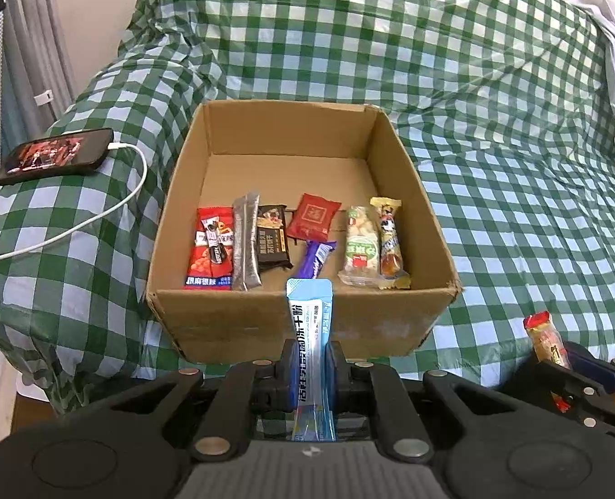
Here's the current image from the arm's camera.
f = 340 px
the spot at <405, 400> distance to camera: 7.6 cm
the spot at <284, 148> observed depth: 53.7 cm
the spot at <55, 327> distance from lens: 22.3 cm
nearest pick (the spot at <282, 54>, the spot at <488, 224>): the spot at <488, 224>
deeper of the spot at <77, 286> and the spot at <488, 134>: the spot at <488, 134>
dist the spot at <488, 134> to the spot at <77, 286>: 84.0 cm
